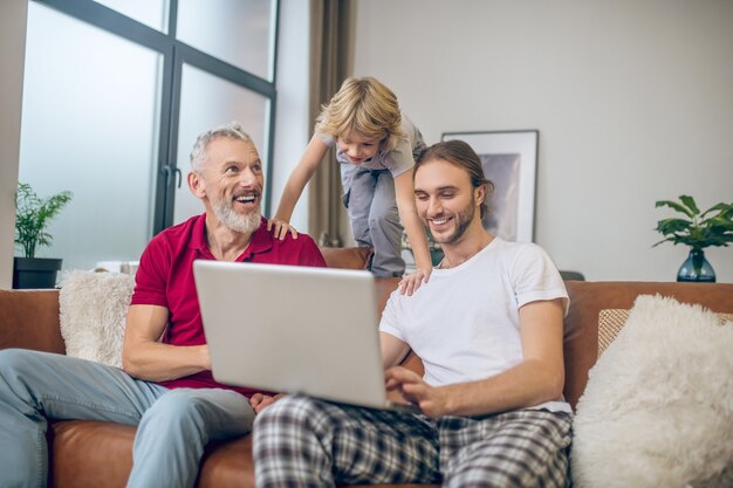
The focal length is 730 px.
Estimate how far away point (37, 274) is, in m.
2.992
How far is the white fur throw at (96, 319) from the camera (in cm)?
214.5
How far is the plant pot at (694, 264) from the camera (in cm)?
342.6
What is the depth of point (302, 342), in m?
1.228
